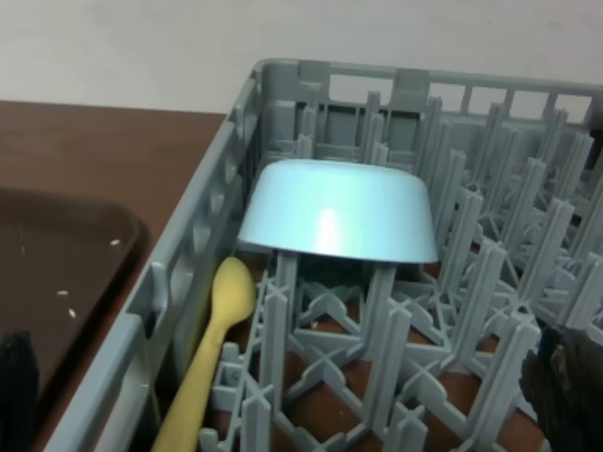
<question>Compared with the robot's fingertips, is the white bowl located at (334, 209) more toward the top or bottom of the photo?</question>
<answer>top</answer>
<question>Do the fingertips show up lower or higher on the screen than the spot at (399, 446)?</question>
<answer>higher</answer>
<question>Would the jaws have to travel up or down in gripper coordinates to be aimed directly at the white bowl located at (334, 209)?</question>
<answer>down</answer>
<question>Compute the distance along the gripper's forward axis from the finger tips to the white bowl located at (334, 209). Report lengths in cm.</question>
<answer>15.5 cm</answer>
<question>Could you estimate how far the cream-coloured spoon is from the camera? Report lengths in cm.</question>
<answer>30.2 cm</answer>
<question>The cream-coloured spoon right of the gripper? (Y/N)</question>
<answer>N</answer>
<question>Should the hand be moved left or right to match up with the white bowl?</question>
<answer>right</answer>
